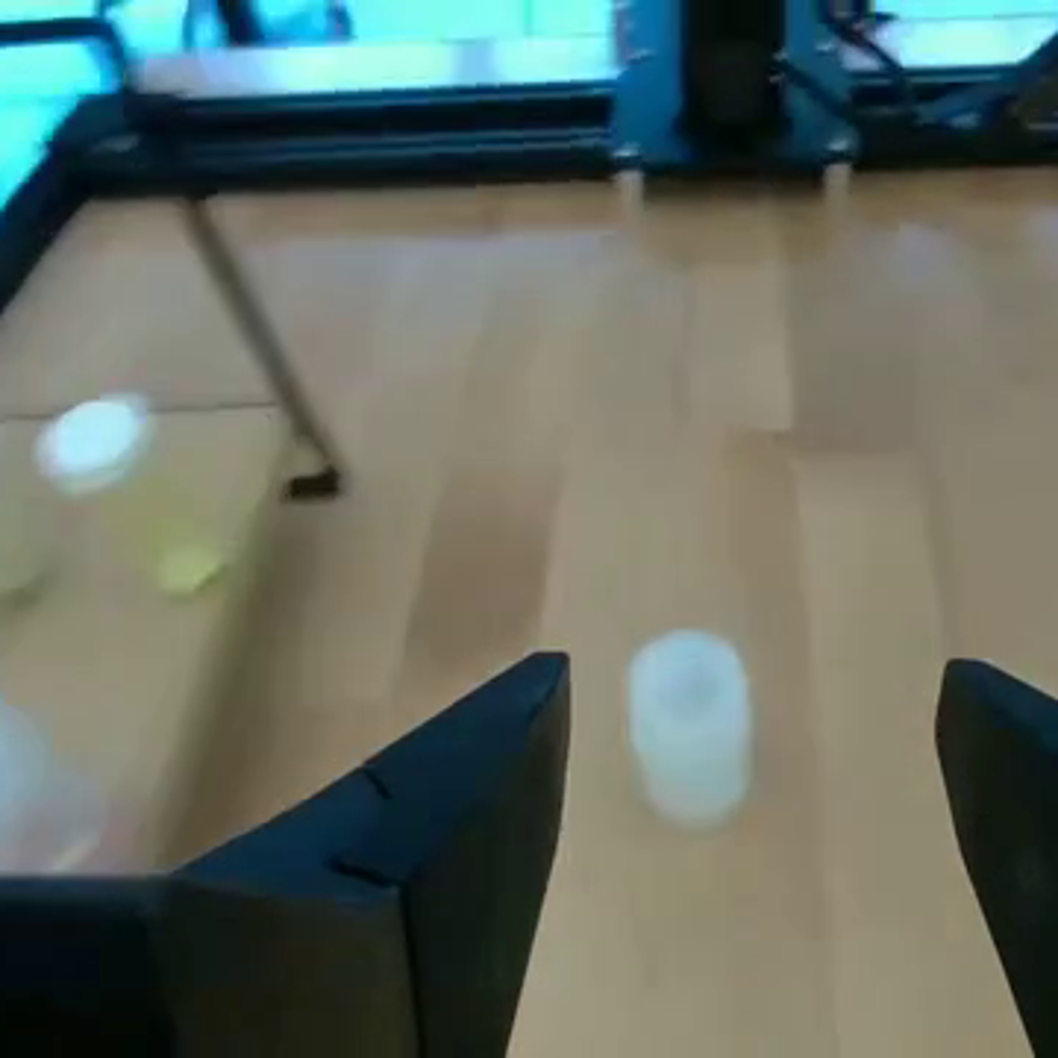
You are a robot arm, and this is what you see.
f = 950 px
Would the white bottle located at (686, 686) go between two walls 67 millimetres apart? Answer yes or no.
Yes.
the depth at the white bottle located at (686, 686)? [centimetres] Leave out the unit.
25.7
